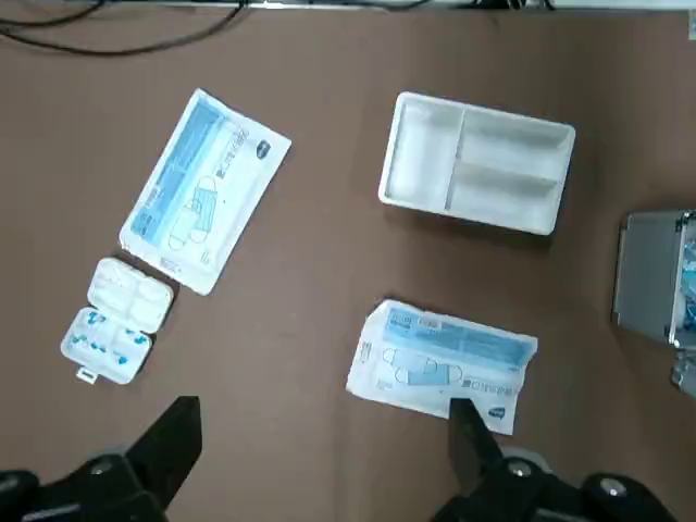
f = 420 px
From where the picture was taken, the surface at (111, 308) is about 23.2 inches away.
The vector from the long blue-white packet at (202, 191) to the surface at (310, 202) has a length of 5.8 inches.
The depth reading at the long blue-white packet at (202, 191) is 22.6 inches.
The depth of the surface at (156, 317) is 23.1 inches.
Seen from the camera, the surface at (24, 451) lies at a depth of 24.3 inches.
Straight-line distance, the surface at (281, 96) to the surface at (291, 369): 15.0 inches.
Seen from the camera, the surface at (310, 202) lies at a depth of 23.0 inches.
